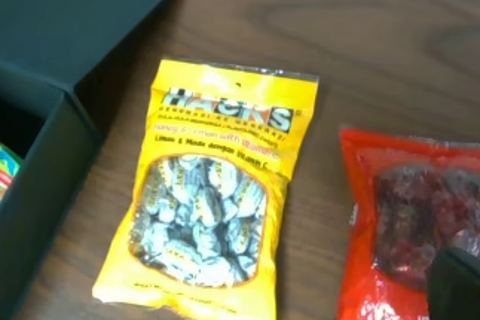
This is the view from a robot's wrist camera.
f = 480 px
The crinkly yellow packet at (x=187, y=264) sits 7.8 inches from the gripper's fingertips.
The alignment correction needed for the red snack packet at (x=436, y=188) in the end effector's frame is 5.7 inches right and 3.4 inches down.
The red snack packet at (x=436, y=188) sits 9.3 inches from the gripper's fingertips.
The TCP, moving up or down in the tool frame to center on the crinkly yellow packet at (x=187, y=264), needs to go 5.1 inches down.
